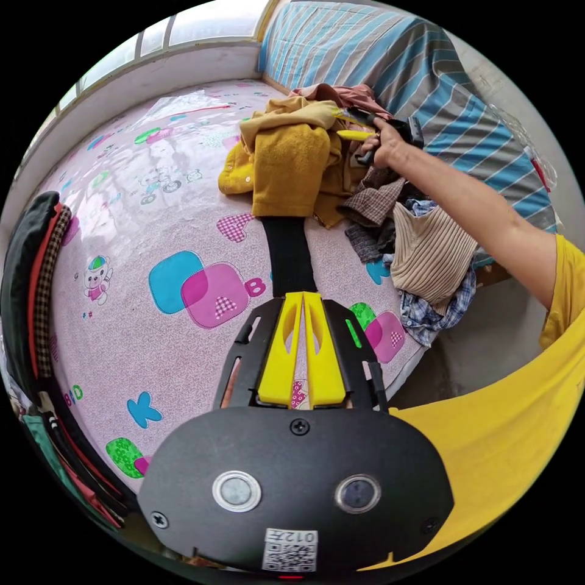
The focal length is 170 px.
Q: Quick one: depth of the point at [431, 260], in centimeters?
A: About 37.0 cm.
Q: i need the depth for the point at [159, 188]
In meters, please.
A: About 0.351 m.
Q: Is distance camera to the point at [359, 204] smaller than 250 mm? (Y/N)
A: N.
